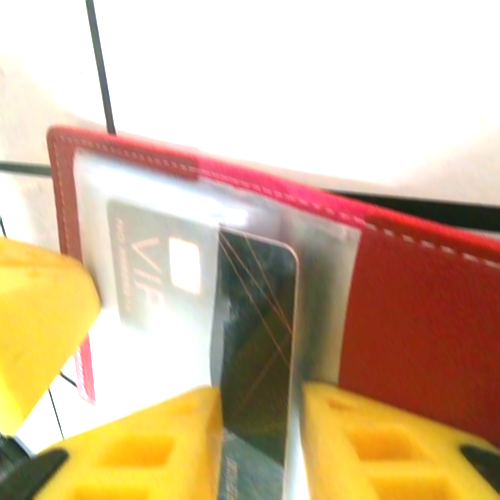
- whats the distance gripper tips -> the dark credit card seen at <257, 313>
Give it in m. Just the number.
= 0.026
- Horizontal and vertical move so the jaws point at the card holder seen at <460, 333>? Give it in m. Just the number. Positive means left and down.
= -0.030, -0.033
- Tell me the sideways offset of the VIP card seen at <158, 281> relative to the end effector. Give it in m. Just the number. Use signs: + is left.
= 0.025
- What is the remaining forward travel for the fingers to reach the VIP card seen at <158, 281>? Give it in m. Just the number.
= 0.020
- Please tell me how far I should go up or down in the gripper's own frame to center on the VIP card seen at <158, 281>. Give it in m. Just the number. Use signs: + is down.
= -0.021
